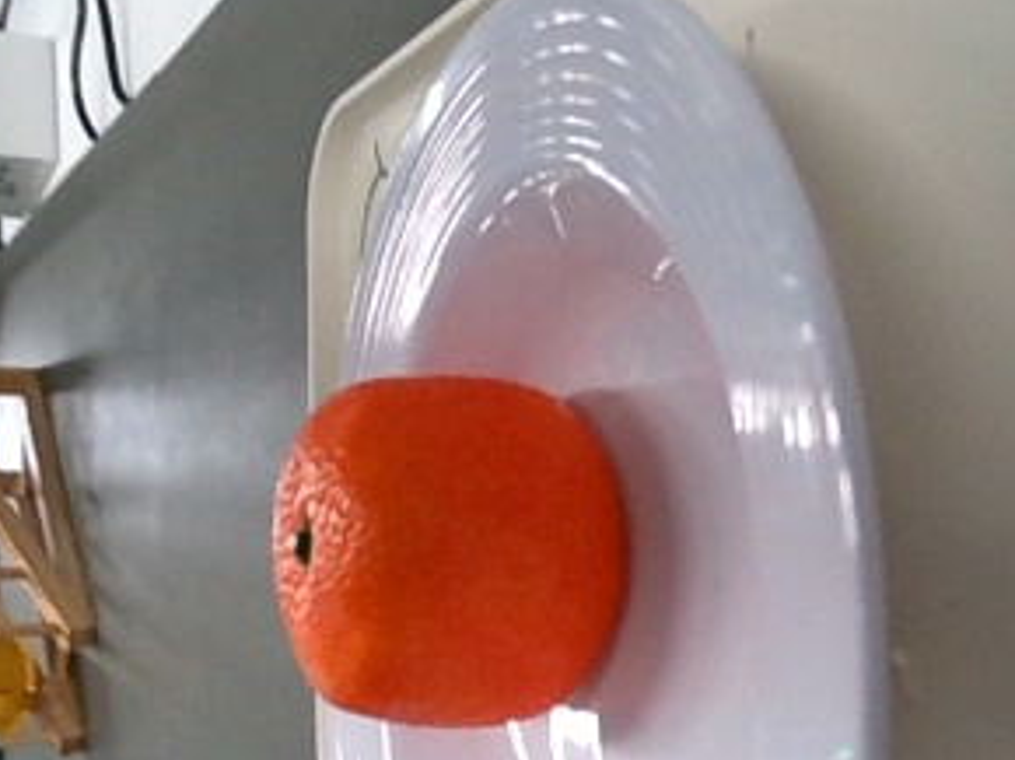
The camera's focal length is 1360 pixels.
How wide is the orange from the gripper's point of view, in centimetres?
The orange: about 6.5 centimetres.
